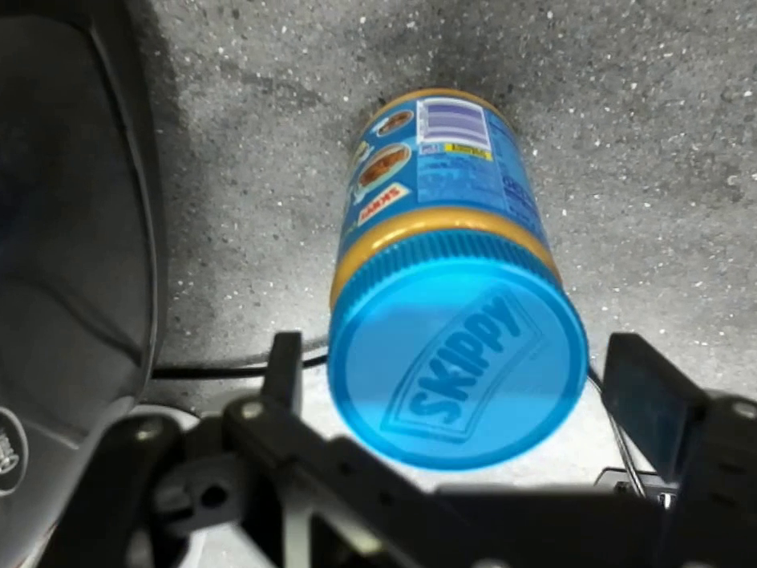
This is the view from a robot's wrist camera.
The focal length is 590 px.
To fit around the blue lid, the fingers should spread 7.0 centimeters.
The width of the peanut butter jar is 6.9 centimeters.
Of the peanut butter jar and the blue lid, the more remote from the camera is the peanut butter jar.
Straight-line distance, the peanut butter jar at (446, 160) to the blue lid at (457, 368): 7.0 centimeters.
